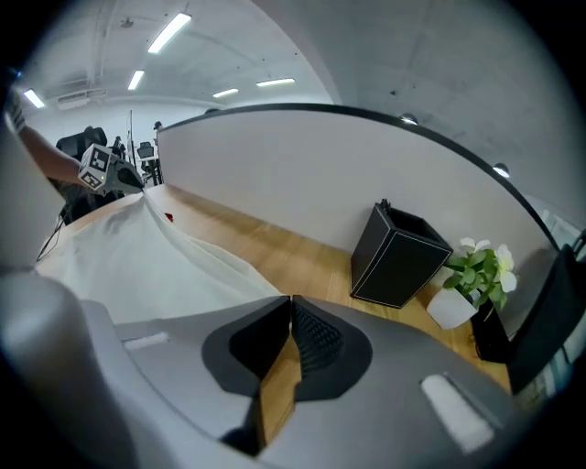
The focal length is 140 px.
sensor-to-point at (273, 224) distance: 0.32 m
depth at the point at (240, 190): 0.32 m
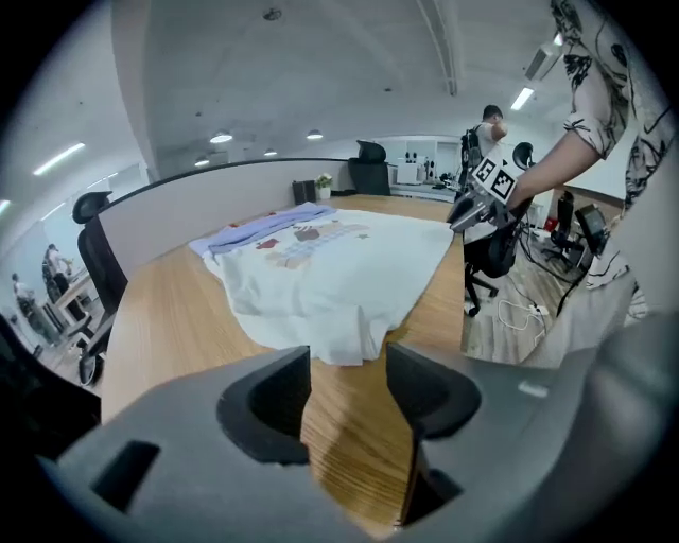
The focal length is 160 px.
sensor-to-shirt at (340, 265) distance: 0.25 m
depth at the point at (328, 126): 4.69 m
